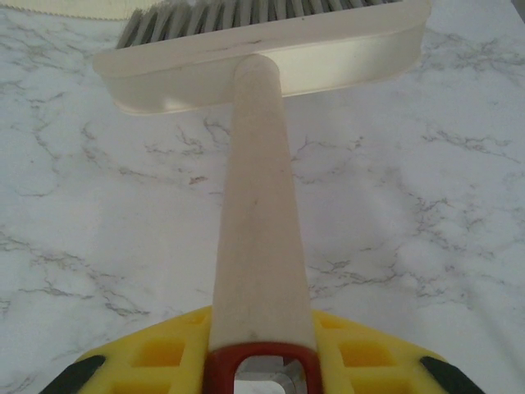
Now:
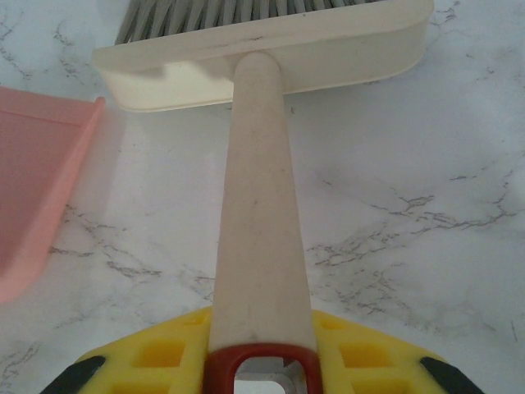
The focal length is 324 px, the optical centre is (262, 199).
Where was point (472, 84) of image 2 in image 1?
[374, 188]
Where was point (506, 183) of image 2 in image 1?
[397, 254]
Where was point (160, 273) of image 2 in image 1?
[150, 313]
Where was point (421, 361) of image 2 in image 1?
on the gripper
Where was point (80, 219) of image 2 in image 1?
[86, 268]
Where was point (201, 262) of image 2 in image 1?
[182, 304]
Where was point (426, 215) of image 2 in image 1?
[347, 274]
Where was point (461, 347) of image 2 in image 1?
hidden
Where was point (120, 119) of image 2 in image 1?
[127, 194]
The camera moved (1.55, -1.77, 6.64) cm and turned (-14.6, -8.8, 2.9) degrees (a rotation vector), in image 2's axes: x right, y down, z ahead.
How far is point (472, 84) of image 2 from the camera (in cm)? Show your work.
In image 1: (374, 188)
Lens distortion: small
With the camera's turn undone = (374, 188) rotated by (14.6, 8.8, -2.9) degrees = (437, 91)
Shift in x = 437 − 472 = -35 px
Pixels from centre = 437 − 262 = 175 px
Depth = (focal length × move right − pixels from centre × move ahead) / shift = (324 × 1.55 − 175 × 6.64) / (-35) = (502.2 − 1162) / (-35) = -659.8 / (-35) = 18.9 cm
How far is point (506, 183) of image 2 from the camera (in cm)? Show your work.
In image 1: (397, 254)
Lens distortion: small
With the camera's turn undone = (397, 254) rotated by (14.6, 8.8, -2.9) degrees = (459, 163)
Shift in x = 459 − 506 = -47 px
Pixels from centre = 459 − 262 = 197 px
Depth = (focal length × move right − pixels from centre × move ahead) / shift = (324 × 1.55 − 197 × 6.64) / (-47) = (502.2 − 1308.08) / (-47) = -805.88 / (-47) = 17.1 cm
